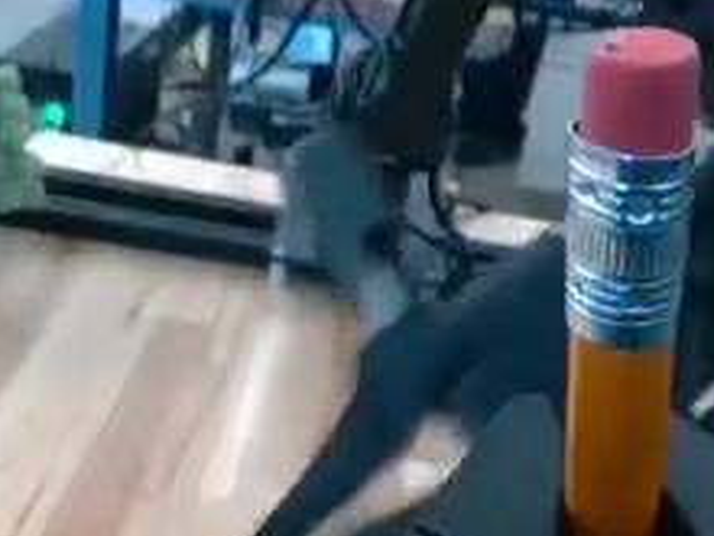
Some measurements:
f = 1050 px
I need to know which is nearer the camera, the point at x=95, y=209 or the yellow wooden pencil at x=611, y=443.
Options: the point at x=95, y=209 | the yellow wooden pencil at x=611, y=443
the yellow wooden pencil at x=611, y=443
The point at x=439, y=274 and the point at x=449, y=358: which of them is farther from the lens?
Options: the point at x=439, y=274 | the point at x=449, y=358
the point at x=439, y=274
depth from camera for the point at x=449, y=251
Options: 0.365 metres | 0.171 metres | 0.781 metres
0.781 metres
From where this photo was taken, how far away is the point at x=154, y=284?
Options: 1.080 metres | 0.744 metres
0.744 metres
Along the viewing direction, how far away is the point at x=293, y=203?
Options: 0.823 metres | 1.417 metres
0.823 metres
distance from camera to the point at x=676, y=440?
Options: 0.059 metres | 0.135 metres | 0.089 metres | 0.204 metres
0.089 metres
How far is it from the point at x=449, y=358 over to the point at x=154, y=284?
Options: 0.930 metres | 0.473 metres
0.473 metres
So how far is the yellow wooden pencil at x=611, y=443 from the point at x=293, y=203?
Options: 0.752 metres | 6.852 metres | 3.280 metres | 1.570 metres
0.752 metres
